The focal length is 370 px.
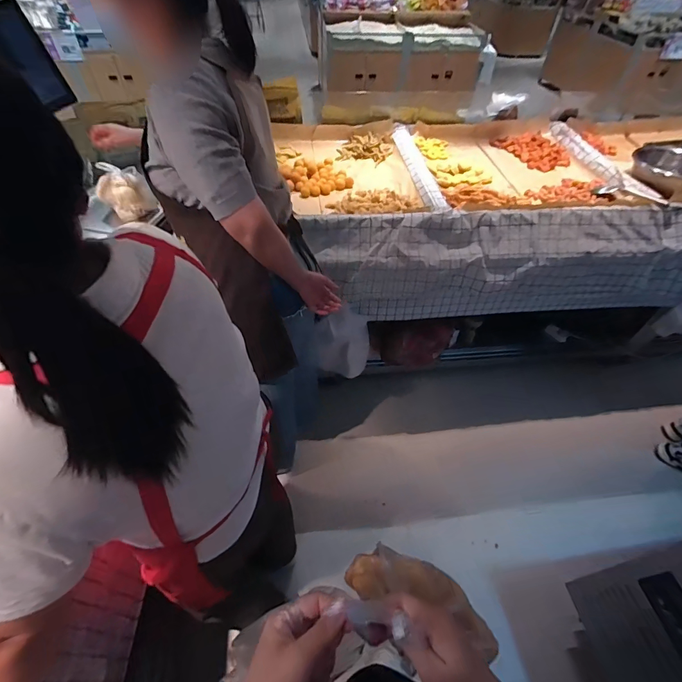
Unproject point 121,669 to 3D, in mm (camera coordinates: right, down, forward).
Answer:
(-470, 704, 797)

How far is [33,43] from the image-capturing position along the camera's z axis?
3.080 feet

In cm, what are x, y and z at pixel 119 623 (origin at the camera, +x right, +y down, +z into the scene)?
(-46.7, 59.6, 78.5)

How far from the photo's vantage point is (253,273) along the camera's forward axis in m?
0.878

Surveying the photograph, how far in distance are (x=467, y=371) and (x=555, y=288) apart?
0.528 metres

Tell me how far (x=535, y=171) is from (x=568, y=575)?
5.339 ft

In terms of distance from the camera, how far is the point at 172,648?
1.098m

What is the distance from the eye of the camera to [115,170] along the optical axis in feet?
3.286

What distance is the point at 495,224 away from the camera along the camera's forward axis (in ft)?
4.307

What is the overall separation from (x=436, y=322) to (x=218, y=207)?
3.930 feet

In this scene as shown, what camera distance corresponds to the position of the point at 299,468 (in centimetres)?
158.3

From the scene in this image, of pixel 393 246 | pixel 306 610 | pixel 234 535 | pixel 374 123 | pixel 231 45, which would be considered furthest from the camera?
pixel 374 123

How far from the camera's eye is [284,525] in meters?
1.255

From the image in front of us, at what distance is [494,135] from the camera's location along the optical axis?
1913 mm

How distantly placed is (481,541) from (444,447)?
39.9 centimetres

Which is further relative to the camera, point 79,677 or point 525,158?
point 525,158

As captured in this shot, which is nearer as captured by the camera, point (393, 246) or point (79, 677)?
point (79, 677)

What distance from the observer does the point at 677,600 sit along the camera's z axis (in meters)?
0.807

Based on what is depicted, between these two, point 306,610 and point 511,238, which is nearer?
point 306,610

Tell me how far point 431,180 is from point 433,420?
1062mm

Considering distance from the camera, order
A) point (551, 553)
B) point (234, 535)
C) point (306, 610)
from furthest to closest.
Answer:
point (551, 553) > point (234, 535) > point (306, 610)

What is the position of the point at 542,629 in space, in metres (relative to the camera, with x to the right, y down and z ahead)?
(0.710, 1.015, 1.311)

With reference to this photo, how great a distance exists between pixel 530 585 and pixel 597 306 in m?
1.153
